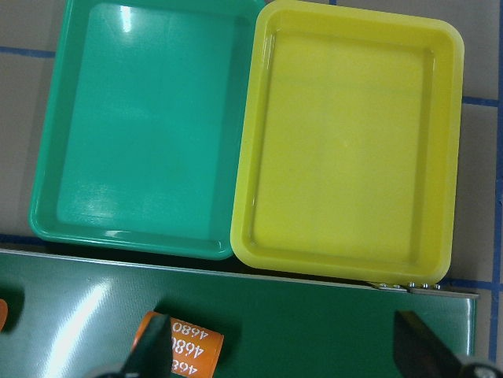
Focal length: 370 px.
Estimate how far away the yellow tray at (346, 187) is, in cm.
44.6
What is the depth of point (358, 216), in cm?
45.8
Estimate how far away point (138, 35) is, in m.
0.472
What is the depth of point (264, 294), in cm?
38.3
